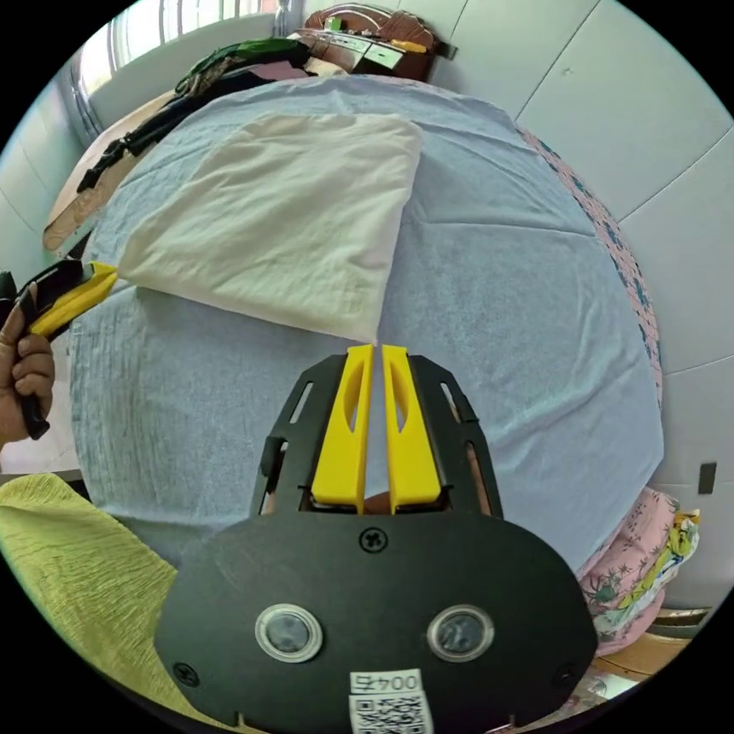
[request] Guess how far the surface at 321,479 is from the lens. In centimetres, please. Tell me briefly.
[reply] The surface at 321,479 appears at a camera distance of 6.4 centimetres.
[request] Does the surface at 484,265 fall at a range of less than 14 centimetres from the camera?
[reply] No
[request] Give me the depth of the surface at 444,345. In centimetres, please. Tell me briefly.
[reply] Looking through the camera, the surface at 444,345 is about 22.5 centimetres away.
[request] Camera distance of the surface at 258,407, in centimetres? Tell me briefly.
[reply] In camera coordinates, the surface at 258,407 has a depth of 19.4 centimetres.
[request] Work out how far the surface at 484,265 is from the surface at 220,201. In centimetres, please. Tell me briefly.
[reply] Taking depth into account, the surface at 484,265 and the surface at 220,201 are 32.1 centimetres apart.
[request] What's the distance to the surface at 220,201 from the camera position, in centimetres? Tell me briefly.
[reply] Seen from the camera, the surface at 220,201 lies at a depth of 19.9 centimetres.
